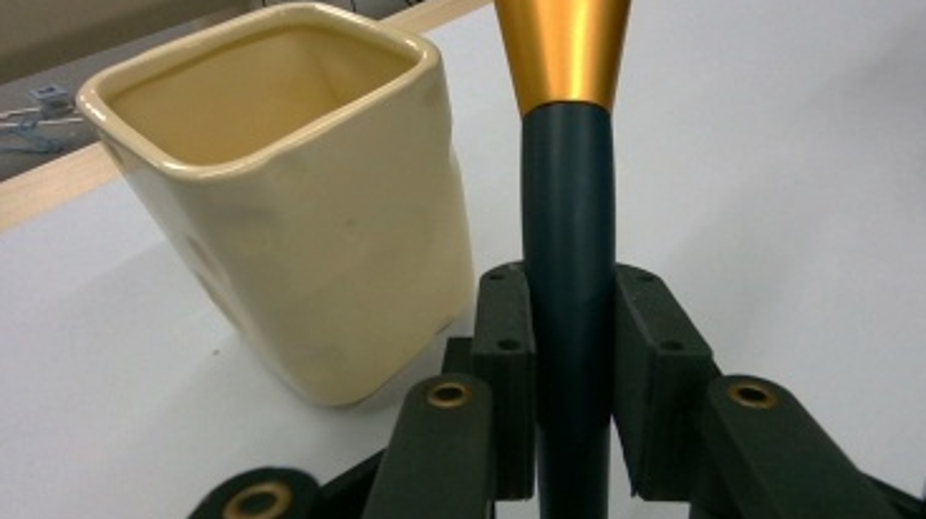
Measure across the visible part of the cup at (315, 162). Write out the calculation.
Real span: about 12.5 cm
Edge pixels: (217, 25), (435, 328)
Apparent span = sqrt((435 - 217)^2 + (328 - 25)^2) = 373 px
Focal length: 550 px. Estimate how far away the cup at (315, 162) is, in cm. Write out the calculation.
Distance = focal length * real span / apparent span = 550 * 12.5 / 373 = 18.4 cm
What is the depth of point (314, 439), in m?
0.20
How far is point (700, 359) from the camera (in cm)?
7.3
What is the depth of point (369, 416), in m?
0.20
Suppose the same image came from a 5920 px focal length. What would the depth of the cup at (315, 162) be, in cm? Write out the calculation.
Distance = focal length * real span / apparent span = 5920 * 12.5 / 373 = 198.4 cm
